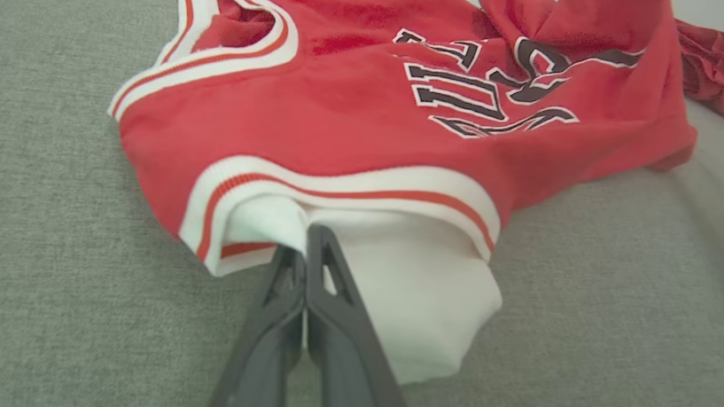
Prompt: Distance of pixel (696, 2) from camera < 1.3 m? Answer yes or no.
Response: yes

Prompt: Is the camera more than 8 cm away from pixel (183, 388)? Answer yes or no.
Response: yes

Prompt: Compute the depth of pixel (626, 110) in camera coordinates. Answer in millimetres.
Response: I'd estimate 261 mm.

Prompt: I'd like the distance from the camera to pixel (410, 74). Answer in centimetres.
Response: 23.8 cm or so.

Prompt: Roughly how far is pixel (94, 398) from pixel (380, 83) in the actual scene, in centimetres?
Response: approx 18.2 cm

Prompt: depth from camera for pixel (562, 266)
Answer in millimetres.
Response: 216 mm from the camera.

